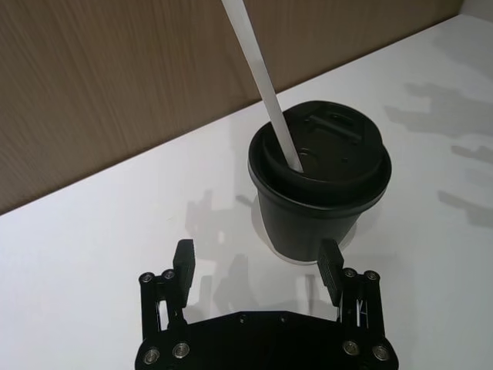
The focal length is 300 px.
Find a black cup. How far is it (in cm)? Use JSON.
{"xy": [312, 206], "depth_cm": 16.8}
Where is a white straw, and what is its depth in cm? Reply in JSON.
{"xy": [271, 102], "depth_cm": 15.8}
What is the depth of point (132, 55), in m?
0.267
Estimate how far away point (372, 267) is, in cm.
24.7
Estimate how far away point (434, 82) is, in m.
0.443
